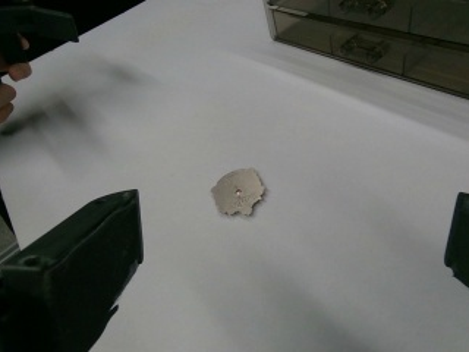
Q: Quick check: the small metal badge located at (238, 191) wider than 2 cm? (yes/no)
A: yes
